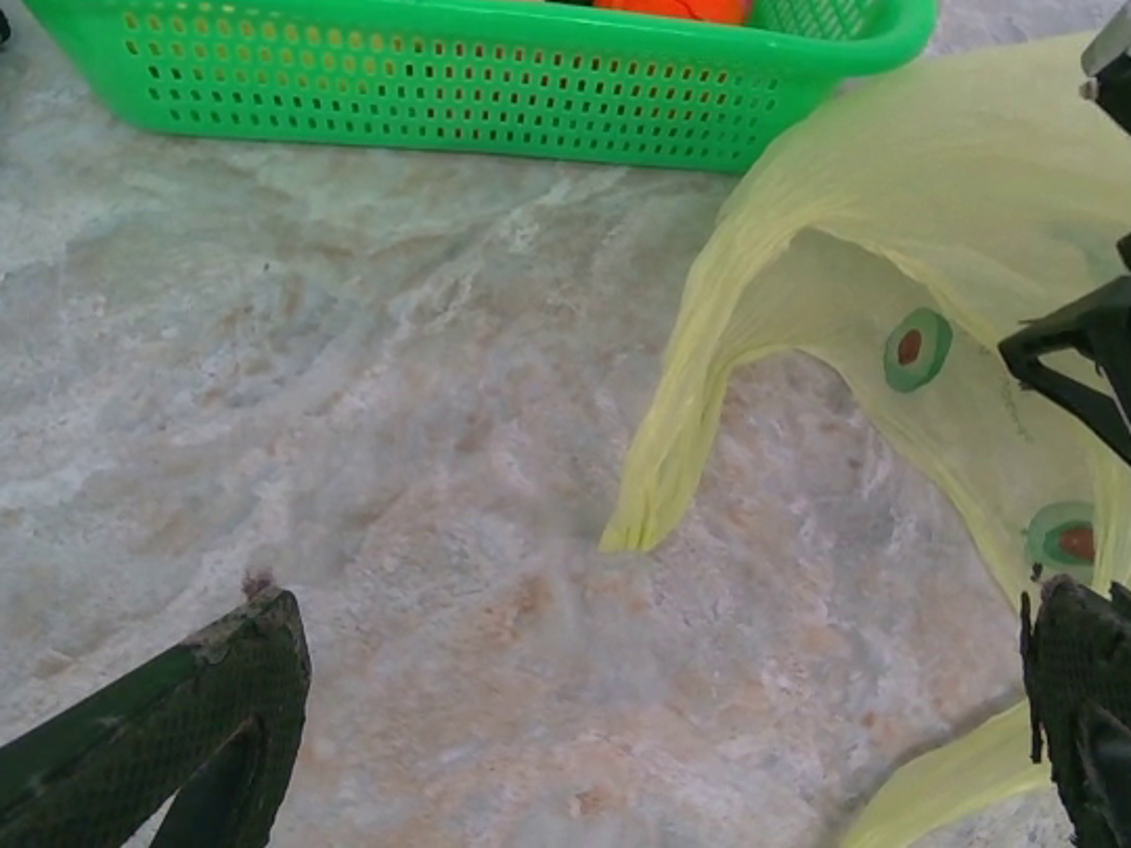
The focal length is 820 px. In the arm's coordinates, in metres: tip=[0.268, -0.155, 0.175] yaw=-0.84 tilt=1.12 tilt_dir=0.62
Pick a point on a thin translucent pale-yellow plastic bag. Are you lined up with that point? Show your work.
Thin translucent pale-yellow plastic bag: pixel (884, 179)
Going straight down, the gripper lands at: (529, 810)
Offset right in the image ≈ 0.105 m
Offset up in the image ≈ 0.200 m
Image right, in the arm's axes = (cos(yaw), sin(yaw)) = (cos(-0.84), sin(-0.84)) = (0.667, -0.745)
Image up, in the arm's axes = (-sin(yaw), cos(yaw)) = (0.745, 0.667)
Move = offset right * image right + offset up * image up = 0.105 * (0.667, -0.745) + 0.200 * (0.745, 0.667) = (0.219, 0.055) m
Target = tip + move = (0.268, -0.155) + (0.219, 0.055) = (0.487, -0.100) m
Length of the move = sqrt(0.219^2 + 0.055^2) = 0.226 m
Lined up (within 0.02 m)? 0.226 >= 0.02, so no
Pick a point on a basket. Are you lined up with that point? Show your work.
Basket: pixel (191, 51)
Going straight down, the gripper lands at: (529, 810)
Offset right in the image ≈ -0.146 m
Offset up in the image ≈ 0.226 m
Image right, in the arm's axes = (cos(yaw), sin(yaw)) = (cos(-0.84), sin(-0.84)) = (0.667, -0.745)
Image up, in the arm's axes = (-sin(yaw), cos(yaw)) = (0.745, 0.667)
Move = offset right * image right + offset up * image up = -0.146 * (0.667, -0.745) + 0.226 * (0.745, 0.667) = (0.071, 0.260) m
Target = tip + move = (0.268, -0.155) + (0.071, 0.260) = (0.339, 0.105) m
Length of the move = sqrt(0.071^2 + 0.260^2) = 0.270 m
Lined up (within 0.02 m)? 0.270 >= 0.02, so no
